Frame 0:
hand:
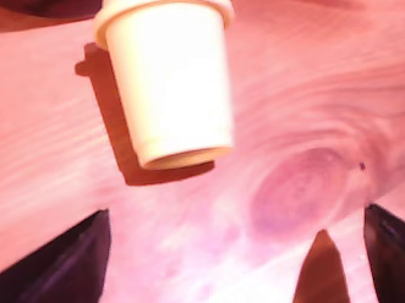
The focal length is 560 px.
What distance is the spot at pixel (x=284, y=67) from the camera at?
Looks like 16.6 centimeters.

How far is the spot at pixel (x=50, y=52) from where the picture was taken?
Roughly 15.5 centimeters.

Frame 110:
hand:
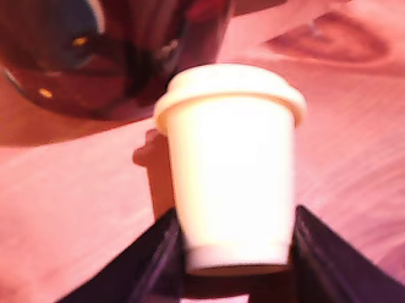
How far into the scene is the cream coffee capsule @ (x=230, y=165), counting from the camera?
Estimated at 11.8 centimeters.

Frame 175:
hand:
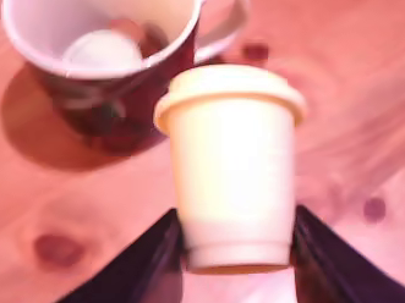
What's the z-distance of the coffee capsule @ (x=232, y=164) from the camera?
Somewhere near 11.8 centimeters.

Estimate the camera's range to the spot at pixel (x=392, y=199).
It's about 27.3 centimeters away.

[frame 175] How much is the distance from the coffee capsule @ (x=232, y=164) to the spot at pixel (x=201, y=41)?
~17.8 centimeters

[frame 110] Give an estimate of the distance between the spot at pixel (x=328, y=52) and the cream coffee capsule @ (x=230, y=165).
I'd say 7.2 centimeters.

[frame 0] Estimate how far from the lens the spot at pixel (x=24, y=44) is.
Its depth is about 15.5 centimeters.

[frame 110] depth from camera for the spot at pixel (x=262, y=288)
13.4 centimeters from the camera.

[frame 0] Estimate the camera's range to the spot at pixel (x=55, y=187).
The spot at pixel (x=55, y=187) sits about 14.1 centimeters away.

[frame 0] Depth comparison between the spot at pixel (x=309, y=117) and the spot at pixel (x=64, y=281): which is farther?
The spot at pixel (x=309, y=117) lies farther out.

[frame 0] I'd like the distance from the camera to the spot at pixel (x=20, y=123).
Roughly 14.6 centimeters.

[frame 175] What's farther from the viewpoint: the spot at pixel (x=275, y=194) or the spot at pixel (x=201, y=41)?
It would be the spot at pixel (x=201, y=41).

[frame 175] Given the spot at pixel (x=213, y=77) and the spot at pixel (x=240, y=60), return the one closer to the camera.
The spot at pixel (x=213, y=77).

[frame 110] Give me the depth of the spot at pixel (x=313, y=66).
Depth: 16.8 centimeters.

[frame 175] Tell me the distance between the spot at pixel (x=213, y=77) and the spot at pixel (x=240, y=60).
Close to 19.3 centimeters.

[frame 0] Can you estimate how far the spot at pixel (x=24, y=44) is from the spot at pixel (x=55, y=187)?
The distance is about 4.3 centimeters.

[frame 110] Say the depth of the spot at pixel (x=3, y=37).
12.2 centimeters or so.

